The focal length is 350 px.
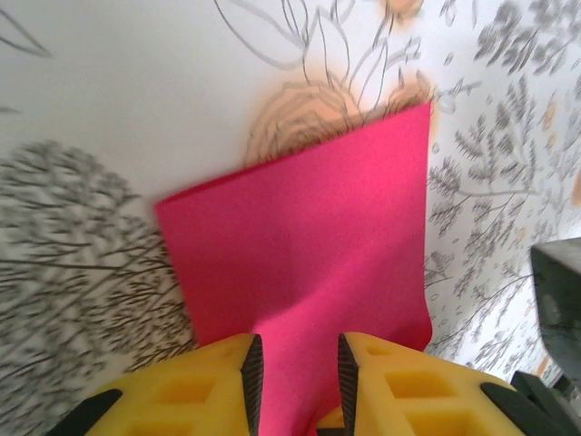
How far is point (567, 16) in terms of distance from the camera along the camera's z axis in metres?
0.163

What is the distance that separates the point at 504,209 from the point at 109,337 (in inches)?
7.30

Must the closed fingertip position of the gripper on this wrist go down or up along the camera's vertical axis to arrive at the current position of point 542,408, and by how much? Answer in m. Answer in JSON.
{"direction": "down", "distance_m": 0.034}

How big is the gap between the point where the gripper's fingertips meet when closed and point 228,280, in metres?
0.027

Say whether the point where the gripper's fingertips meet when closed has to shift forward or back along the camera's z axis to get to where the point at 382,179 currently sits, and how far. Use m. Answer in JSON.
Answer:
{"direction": "forward", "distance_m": 0.020}

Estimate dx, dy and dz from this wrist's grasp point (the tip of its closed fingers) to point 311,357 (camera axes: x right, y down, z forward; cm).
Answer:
(0.4, 1.3, 2.6)

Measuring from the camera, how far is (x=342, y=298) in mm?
120

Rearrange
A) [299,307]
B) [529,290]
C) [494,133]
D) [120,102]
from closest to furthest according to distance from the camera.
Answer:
[120,102] → [299,307] → [494,133] → [529,290]

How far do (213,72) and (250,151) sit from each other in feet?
0.062

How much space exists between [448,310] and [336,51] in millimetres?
139

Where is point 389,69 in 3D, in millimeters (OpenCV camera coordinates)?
(28, -44, 103)

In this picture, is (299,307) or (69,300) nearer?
(69,300)

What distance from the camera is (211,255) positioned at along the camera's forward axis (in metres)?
0.083

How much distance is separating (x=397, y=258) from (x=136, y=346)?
0.302ft

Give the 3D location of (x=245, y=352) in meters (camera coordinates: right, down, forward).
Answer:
(-0.011, 0.029, 0.077)

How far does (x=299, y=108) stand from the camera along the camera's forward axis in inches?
3.46

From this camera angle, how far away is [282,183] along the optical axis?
0.090 meters

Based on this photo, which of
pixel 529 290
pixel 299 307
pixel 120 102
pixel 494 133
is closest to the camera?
pixel 120 102

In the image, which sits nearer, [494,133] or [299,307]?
[299,307]

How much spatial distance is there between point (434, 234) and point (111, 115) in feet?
0.411

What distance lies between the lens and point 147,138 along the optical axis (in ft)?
0.225

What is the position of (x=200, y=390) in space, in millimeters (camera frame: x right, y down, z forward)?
(-19, 34, 70)

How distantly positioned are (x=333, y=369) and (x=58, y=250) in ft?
0.328

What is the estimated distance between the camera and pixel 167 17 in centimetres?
6.5

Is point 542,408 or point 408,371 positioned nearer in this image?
point 408,371

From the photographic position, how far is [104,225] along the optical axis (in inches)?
2.69

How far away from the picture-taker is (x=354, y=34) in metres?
0.092
